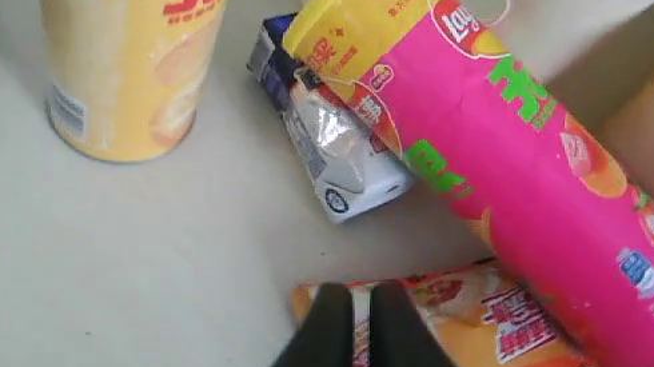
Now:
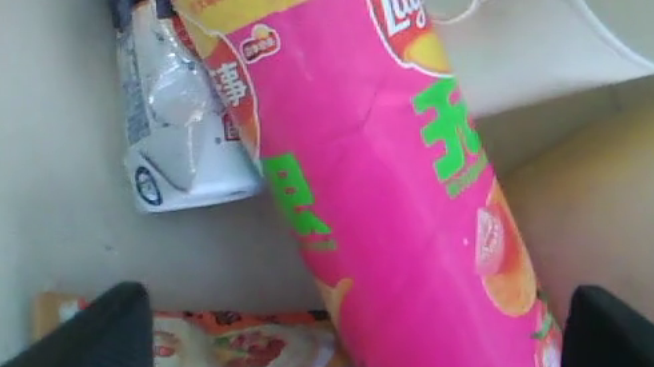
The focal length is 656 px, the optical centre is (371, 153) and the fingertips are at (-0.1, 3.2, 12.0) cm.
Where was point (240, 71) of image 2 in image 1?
[374, 98]
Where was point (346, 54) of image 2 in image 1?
[435, 63]
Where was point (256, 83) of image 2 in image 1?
[386, 102]
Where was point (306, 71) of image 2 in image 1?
[414, 83]
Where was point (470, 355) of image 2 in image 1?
[591, 233]
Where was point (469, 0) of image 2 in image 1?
[505, 2]
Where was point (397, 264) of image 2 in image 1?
[517, 186]
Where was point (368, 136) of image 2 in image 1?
[467, 109]
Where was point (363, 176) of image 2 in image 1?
[473, 136]
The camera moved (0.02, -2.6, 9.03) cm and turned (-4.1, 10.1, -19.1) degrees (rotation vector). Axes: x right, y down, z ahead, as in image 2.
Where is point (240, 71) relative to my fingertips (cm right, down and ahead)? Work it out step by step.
In image 1: (374, 98)
Lens distortion: small
Corrected for the turn = (374, 98) rotated by (4.1, -10.1, 19.1) degrees = (285, 35)
Shift in x = 285 - 240 = 45 px
Pixels from centre = 285 - 371 = -86 px
Depth = (focal length · move right - pixels from centre · move ahead) / shift = (656 · 0.02 - (-86) · 9.03) / 45 = (13.12 - (-776.58)) / 45 = 789.7 / 45 = 17.5 cm
Right of the camera = (x - centre x) · depth / focal length = (240 - 371) · 17.5 / 656 = -3.5 cm
Down from the camera = (y - centre y) · depth / focal length = (71 - 153) · 17.5 / 656 = -2.2 cm
Offset = (right, down, depth) - fingertips = (-3.5, -2.2, 17.5) - (-0.1, 3.2, 12.0) = (-3.4, -5.4, 5.5) cm
Is that point where the fingertips would close? no
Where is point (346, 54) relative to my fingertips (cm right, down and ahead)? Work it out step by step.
In image 1: (435, 63)
Lens distortion: small
Corrected for the turn = (435, 63) rotated by (4.1, -10.1, 19.1) degrees = (355, 23)
Shift in y = 23 - 54 = -31 px
Pixels from centre = 23 - 153 = -130 px
Depth = (focal length · move down - pixels from centre · move ahead) / shift = (656 · (-2.6) - (-130) · 9.03) / (-31) = (-1705.6 - (-1173.9)) / (-31) = -531.7 / (-31) = 17.2 cm
Right of the camera = (x - centre x) · depth / focal length = (346 - 371) · 17.2 / 656 = -0.7 cm
Down from the camera = (y - centre y) · depth / focal length = (54 - 153) · 17.2 / 656 = -2.6 cm
Offset = (right, down, depth) - fingertips = (-0.7, -2.6, 17.2) - (-0.1, 3.2, 12.0) = (-0.6, -5.8, 5.2) cm
Is that point where the fingertips would close? no
